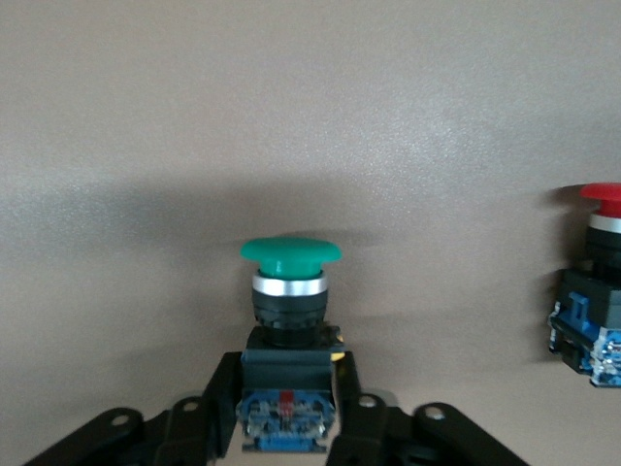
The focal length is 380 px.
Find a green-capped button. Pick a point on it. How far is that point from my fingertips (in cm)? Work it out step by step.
Where the fingertips would meet: pixel (288, 371), depth: about 16.4 cm
Green-capped button: pixel (285, 257), depth: about 13.4 cm
Forward = object depth - fingertip depth = 13.4 - 16.4 = -3.0 cm
Right of the fingertips: about 0.1 cm
Down from the fingertips: about -5.1 cm
Total distance = sqrt(forward^2 + right^2 + down^2) = sqrt((-3.0)^2 + 0.1^2 + (-5.1)^2) = 5.9 cm
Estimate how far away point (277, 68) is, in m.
0.149
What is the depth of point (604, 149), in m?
0.154
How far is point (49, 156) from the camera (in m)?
0.154
